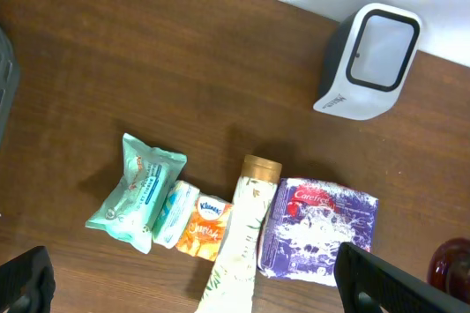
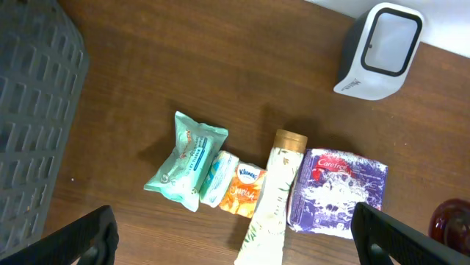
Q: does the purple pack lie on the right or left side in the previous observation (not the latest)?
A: right
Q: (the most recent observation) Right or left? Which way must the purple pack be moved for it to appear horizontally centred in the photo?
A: left
